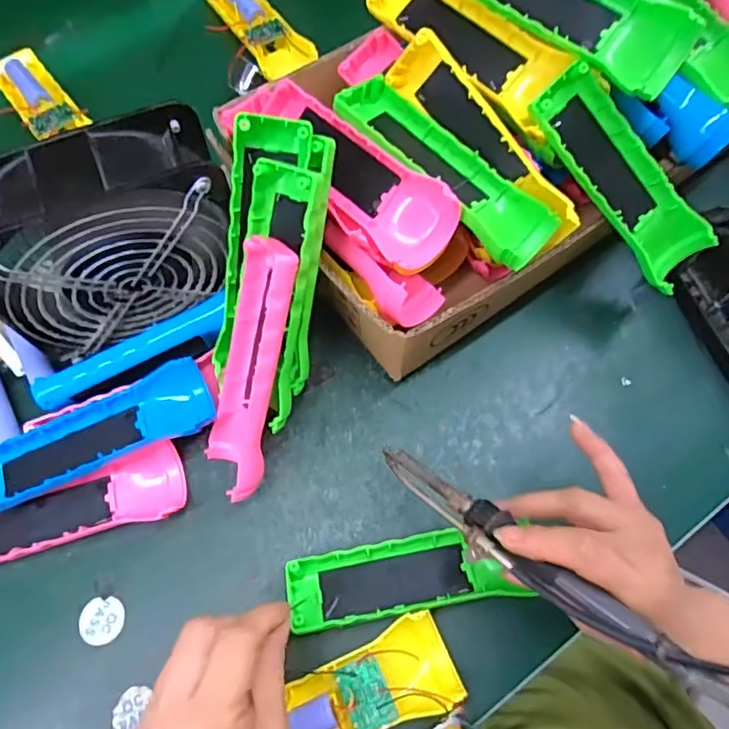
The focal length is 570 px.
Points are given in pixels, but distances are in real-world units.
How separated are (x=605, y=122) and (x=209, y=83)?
0.422 metres

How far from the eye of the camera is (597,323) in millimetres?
434

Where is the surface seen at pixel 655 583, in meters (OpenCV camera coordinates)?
(0.139, 0.105, 0.273)

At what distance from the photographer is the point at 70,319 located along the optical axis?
0.347 m

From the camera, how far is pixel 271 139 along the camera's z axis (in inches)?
12.62

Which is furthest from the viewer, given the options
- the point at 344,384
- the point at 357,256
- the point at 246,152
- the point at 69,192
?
the point at 344,384

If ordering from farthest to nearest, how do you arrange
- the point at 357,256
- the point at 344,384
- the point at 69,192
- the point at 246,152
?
the point at 344,384
the point at 357,256
the point at 246,152
the point at 69,192

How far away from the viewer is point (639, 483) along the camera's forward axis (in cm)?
38.4

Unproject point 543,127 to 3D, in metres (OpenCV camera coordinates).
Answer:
(0.109, -0.144, 0.346)

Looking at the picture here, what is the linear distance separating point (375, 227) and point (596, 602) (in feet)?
0.776

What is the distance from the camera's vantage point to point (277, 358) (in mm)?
323

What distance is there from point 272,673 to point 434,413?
7.79 inches

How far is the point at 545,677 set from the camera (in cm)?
39.9

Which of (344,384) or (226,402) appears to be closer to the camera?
(226,402)

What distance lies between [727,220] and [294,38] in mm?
395

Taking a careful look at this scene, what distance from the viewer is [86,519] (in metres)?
0.369

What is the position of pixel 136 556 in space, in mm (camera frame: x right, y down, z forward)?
(-148, 124, 367)

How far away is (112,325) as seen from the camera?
373 mm

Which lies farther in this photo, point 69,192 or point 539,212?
point 539,212

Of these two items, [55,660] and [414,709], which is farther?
[55,660]

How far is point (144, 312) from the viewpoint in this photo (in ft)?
1.234

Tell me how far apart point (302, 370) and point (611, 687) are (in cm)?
30.5

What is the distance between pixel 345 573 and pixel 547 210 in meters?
0.256
